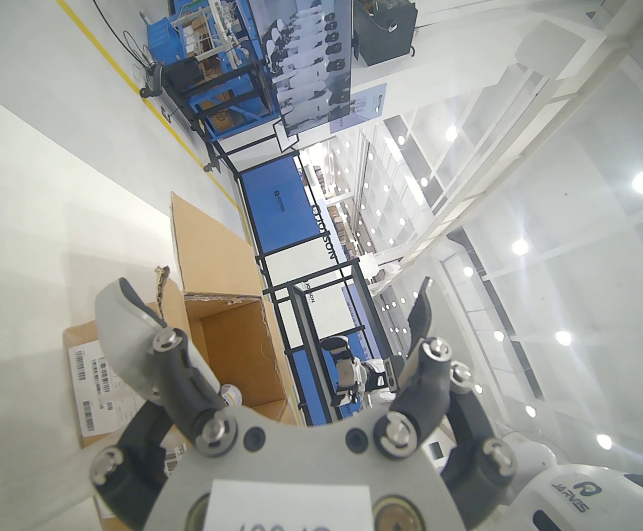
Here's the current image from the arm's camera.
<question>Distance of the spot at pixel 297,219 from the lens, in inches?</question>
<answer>142.9</answer>
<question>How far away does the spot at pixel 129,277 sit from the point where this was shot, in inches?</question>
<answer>15.1</answer>
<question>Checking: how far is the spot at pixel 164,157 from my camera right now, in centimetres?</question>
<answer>193.3</answer>
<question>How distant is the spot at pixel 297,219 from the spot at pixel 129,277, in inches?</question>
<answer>131.4</answer>
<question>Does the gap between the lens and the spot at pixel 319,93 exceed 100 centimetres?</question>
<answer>yes</answer>
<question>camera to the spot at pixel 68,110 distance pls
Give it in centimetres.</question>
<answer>109.7</answer>
